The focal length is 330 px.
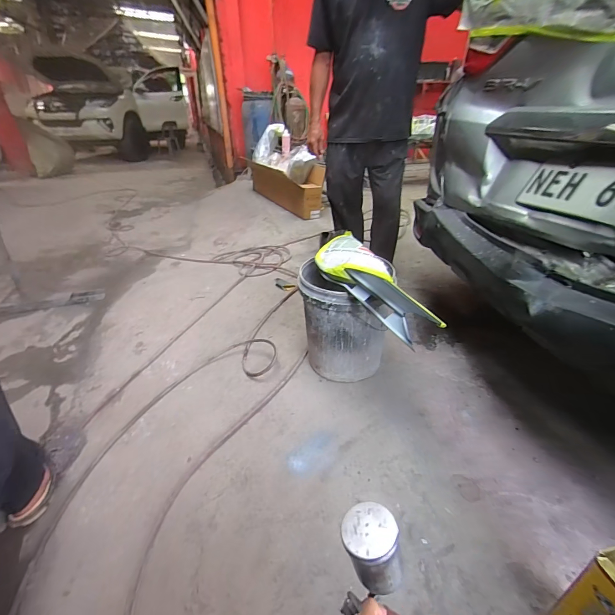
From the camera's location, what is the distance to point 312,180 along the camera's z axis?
267.6 cm

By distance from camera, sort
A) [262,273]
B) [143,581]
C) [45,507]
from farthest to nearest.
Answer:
[262,273] → [45,507] → [143,581]

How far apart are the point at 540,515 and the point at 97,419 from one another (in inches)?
52.11

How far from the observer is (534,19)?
83.4cm

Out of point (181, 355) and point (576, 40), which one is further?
point (181, 355)

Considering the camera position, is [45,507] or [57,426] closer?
[45,507]

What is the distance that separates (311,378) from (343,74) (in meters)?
1.181

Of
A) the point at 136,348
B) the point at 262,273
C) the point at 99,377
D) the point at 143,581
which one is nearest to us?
the point at 143,581

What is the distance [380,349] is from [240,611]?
729mm

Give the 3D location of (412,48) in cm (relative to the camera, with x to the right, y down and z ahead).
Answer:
(38.2, -94.4, 119.5)

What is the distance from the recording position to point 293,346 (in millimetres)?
1308

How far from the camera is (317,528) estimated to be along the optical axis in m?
0.780

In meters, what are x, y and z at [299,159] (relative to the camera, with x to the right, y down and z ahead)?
(-0.063, -1.170, 2.601)

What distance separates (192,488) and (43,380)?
0.889 meters

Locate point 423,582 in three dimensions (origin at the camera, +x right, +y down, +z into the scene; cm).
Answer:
(24.2, 57.2, 68.2)

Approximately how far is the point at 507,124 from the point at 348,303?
2.190 feet

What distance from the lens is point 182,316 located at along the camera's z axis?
161.5cm

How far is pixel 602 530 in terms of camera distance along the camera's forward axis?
31.56 inches

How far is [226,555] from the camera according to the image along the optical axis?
747mm

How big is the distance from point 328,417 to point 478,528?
1.484 ft

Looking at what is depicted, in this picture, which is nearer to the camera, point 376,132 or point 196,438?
point 196,438

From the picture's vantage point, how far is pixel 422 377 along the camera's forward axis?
46.07 inches

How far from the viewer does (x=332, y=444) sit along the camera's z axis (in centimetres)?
94.5
